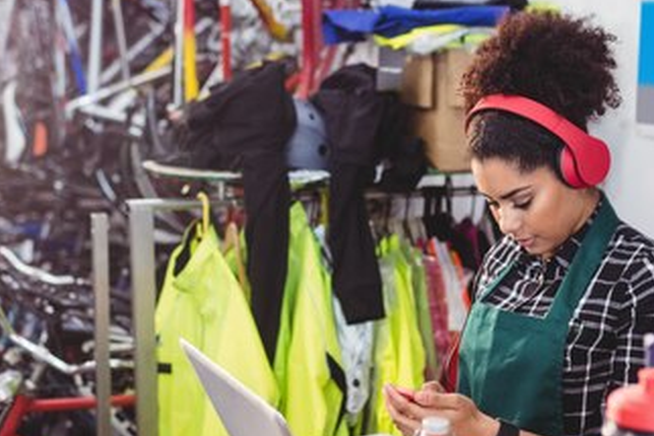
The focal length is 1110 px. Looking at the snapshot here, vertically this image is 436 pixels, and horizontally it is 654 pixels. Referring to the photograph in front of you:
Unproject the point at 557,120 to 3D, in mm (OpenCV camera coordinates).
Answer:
(356, -150, 1709)

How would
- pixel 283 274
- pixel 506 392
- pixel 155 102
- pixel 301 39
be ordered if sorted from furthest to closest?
pixel 155 102 > pixel 301 39 > pixel 283 274 > pixel 506 392

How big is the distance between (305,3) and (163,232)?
4.19 ft

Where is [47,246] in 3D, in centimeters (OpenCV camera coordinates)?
(-119, 12, 483)

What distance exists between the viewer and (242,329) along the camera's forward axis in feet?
9.04

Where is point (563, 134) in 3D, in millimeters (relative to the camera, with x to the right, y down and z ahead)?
(363, -128, 1700)

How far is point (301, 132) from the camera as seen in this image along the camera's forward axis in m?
2.86

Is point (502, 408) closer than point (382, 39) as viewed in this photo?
Yes

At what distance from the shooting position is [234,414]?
162 centimetres

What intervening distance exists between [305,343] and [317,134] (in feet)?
1.75

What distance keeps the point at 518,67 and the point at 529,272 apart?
36 centimetres

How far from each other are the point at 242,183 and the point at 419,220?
21.5 inches

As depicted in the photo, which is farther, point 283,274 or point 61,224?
point 61,224

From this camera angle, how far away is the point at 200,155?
2.86 m

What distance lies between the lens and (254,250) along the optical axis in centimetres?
277

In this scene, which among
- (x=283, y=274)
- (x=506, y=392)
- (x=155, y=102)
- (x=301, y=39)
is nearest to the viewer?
(x=506, y=392)

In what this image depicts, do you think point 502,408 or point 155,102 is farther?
point 155,102

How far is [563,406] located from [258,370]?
112cm

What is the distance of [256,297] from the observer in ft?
9.12

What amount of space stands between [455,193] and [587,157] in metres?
1.47

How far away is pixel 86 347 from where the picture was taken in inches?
139

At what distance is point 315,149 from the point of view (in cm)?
286

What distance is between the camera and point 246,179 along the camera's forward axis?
2.77 meters
